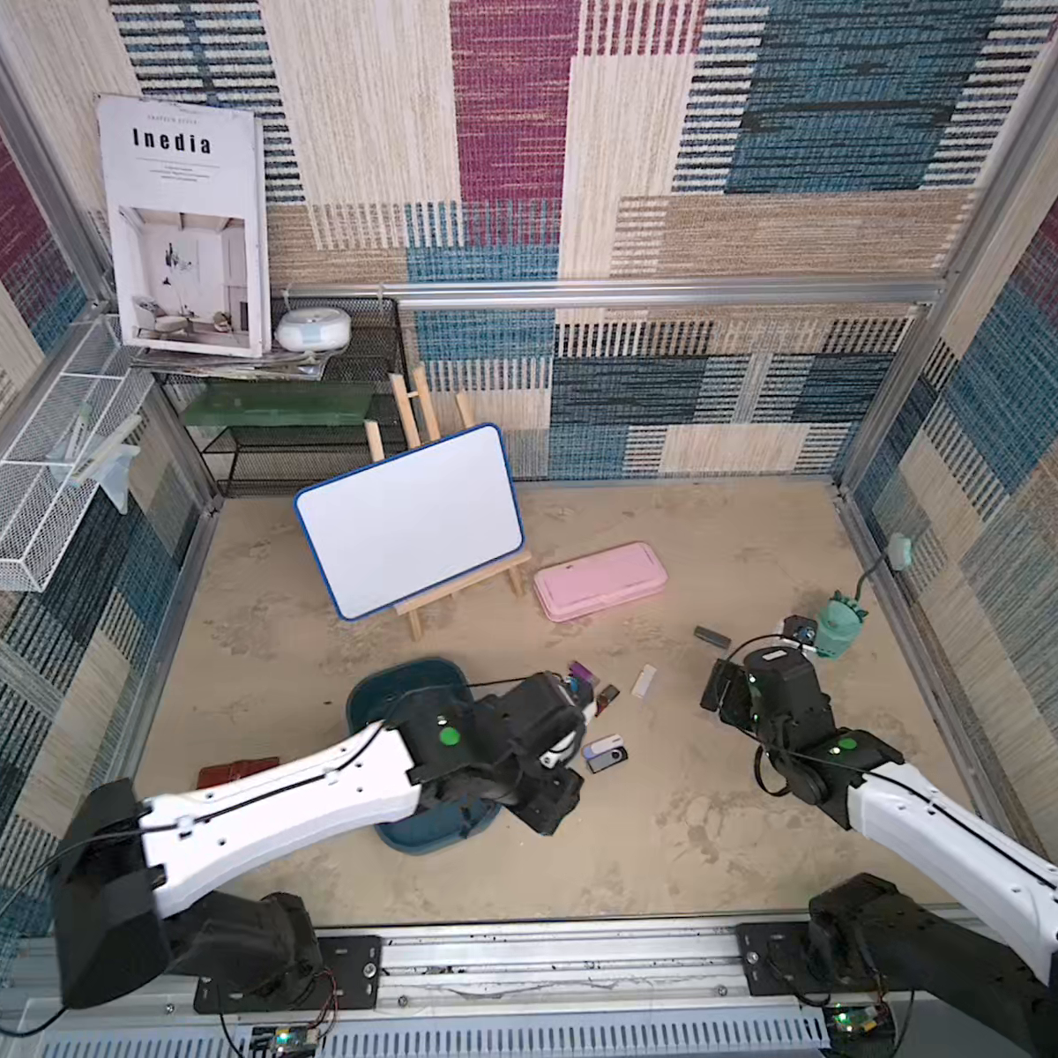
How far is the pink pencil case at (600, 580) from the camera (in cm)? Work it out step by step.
True span ≈ 21.4 cm
Endpoints: (538, 598), (662, 561)
Apparent span = sqrt((662 - 538)^2 + (598 - 561)^2) = 129 px
Focal length ≈ 670 px
Depth = focal length * true span / apparent span = 670 * 21.4 / 129 = 111.1 cm
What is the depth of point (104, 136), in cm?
75.4
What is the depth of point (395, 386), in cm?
86.6
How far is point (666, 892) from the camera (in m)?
0.805
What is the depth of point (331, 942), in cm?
76.6
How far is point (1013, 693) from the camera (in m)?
0.879
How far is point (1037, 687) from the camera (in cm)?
84.1
